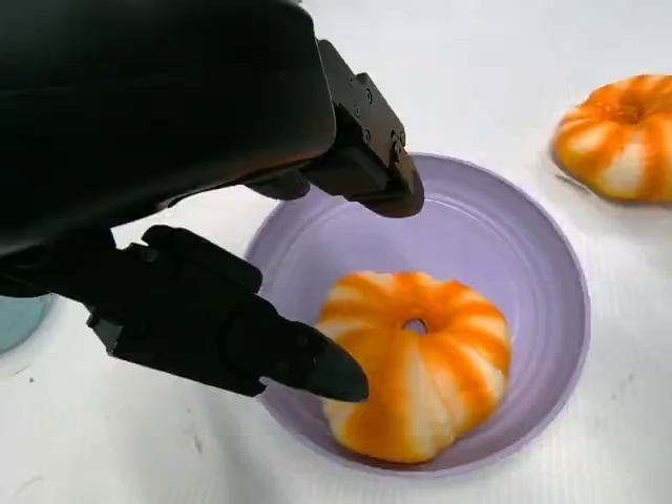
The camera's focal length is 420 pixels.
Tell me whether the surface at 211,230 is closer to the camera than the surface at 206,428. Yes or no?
no
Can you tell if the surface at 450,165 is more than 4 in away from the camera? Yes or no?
yes
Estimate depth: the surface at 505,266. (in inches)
9.9 in
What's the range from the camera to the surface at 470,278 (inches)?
9.9 in
